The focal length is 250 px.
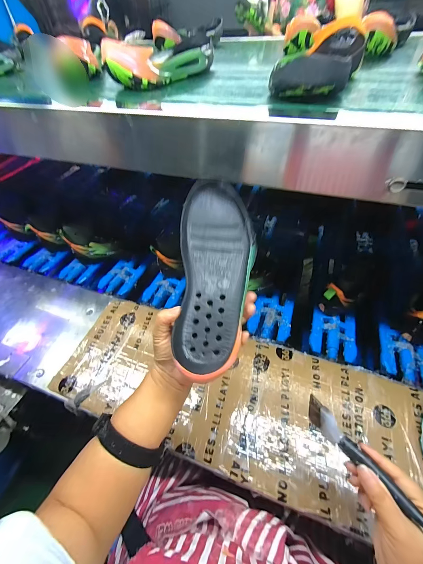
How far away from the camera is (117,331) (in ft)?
1.797

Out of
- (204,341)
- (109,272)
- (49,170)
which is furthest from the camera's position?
(49,170)

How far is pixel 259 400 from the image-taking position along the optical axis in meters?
0.440

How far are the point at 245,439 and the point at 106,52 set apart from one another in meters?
0.621

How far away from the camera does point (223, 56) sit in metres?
0.605

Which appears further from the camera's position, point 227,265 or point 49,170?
point 49,170

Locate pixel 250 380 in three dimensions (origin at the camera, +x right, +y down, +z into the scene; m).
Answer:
(0.071, 0.181, 0.464)

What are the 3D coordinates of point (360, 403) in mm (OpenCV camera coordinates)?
(253, 208, 428)

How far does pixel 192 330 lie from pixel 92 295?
1.381ft

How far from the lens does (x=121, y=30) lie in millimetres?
1210

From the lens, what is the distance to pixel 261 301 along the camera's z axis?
2.078ft

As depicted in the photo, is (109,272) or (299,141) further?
(109,272)

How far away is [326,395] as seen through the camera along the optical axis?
43.9 centimetres

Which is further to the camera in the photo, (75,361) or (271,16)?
(271,16)

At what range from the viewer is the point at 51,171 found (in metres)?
1.265

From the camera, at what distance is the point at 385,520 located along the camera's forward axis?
0.798 feet

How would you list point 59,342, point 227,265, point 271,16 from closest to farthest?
point 227,265 < point 59,342 < point 271,16

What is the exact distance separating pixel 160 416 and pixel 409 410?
41.3cm

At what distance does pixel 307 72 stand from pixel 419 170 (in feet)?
1.756

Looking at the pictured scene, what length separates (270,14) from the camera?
3.296ft

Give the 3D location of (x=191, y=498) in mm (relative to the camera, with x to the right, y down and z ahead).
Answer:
(-32, 335, 389)

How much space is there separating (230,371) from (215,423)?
9.2 centimetres

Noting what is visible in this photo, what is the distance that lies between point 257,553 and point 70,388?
383 mm
